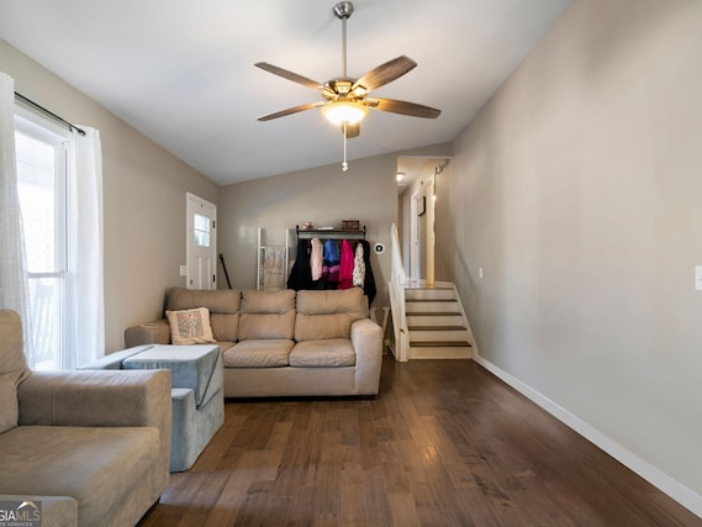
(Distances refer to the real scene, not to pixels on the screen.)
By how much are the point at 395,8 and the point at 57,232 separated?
9.01ft

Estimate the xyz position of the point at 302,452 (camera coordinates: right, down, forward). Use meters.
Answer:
(-0.30, 1.20, 2.20)

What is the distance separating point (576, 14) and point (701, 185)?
1.67 metres

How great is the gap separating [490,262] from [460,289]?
1.09 meters

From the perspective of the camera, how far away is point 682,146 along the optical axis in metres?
1.69

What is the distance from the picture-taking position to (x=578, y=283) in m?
2.49

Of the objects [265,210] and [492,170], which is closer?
[492,170]

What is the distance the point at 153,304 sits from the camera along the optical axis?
11.3ft

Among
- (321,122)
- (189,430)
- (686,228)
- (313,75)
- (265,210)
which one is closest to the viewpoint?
(686,228)

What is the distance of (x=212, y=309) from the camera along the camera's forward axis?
3765 mm

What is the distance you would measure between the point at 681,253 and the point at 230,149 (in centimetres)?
407

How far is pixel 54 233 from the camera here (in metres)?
2.40

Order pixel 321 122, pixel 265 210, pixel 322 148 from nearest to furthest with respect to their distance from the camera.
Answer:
1. pixel 321 122
2. pixel 322 148
3. pixel 265 210

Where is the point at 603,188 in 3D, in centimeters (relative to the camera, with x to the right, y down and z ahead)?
(166, -49, 222)

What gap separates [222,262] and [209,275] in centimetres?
47

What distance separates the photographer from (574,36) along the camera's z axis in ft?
8.18

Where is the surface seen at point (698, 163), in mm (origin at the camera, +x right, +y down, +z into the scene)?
(1662, -477, 1608)

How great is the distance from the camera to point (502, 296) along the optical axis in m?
3.69

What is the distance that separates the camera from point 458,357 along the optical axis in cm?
455

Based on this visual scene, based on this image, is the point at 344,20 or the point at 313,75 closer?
the point at 344,20

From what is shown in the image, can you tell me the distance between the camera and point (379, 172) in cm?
549

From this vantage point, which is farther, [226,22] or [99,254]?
[99,254]

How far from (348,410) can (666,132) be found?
2.79 metres
